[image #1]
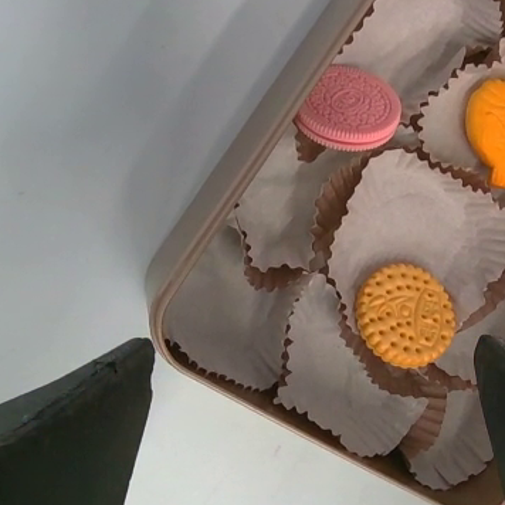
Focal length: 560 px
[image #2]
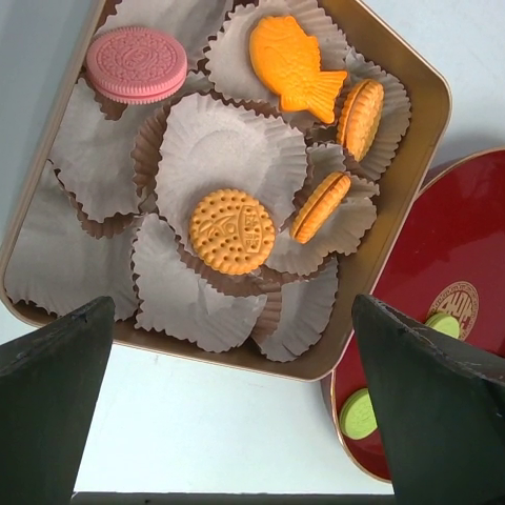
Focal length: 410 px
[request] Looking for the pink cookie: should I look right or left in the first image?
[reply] right
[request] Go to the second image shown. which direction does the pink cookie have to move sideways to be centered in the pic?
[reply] right
